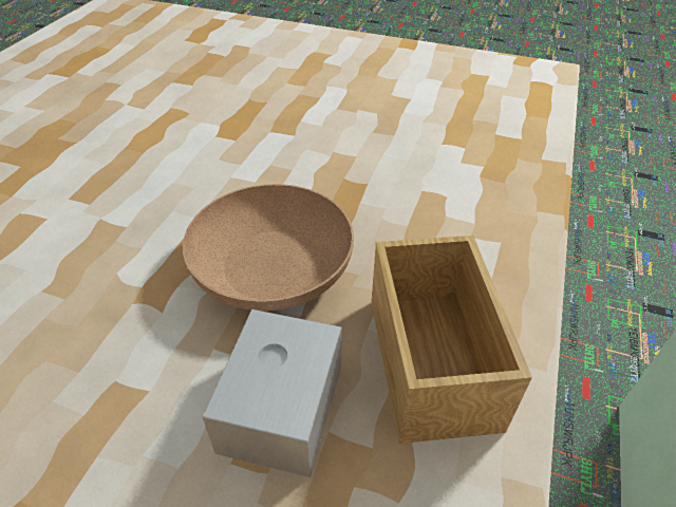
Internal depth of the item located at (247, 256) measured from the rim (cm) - 3.0 cm
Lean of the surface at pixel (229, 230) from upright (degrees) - 56°
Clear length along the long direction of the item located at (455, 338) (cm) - 10.1 cm
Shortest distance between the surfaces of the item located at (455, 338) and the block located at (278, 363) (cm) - 2.9 cm
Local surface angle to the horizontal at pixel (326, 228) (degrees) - 41°
